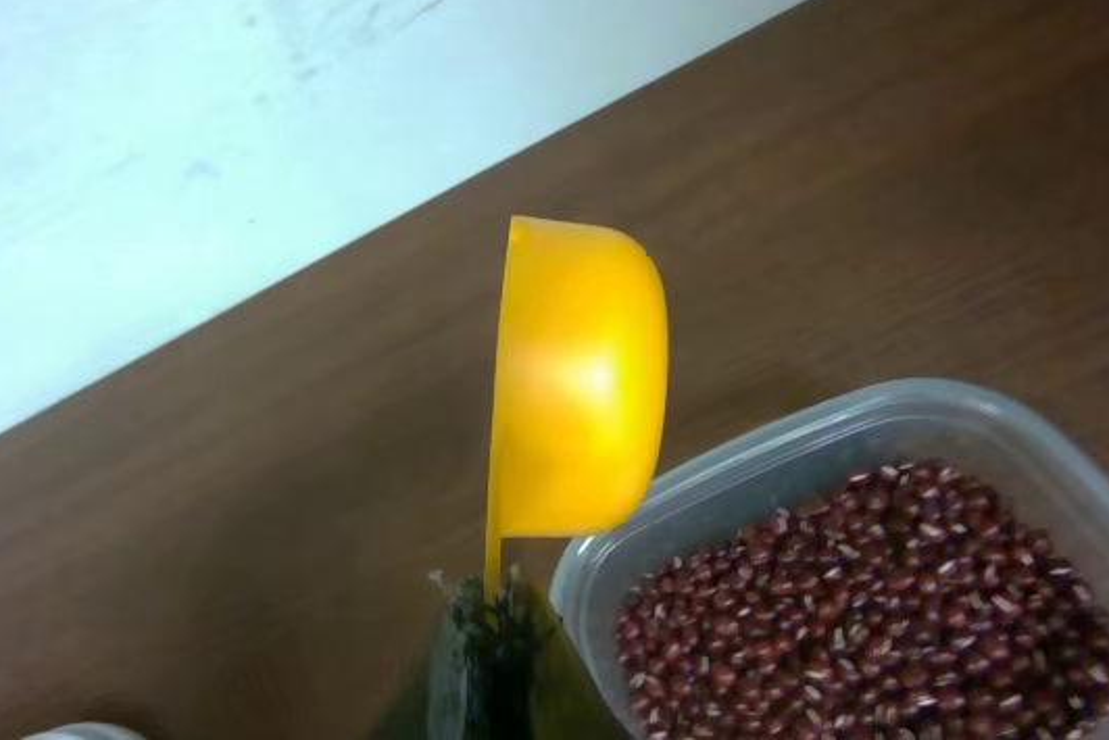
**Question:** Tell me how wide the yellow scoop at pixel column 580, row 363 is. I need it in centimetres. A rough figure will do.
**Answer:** It's about 3 centimetres across.

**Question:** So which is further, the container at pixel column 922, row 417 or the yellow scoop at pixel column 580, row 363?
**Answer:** The container is the more distant one.

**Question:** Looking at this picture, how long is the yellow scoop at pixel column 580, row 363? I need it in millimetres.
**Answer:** I make the yellow scoop at pixel column 580, row 363 about 53 millimetres.

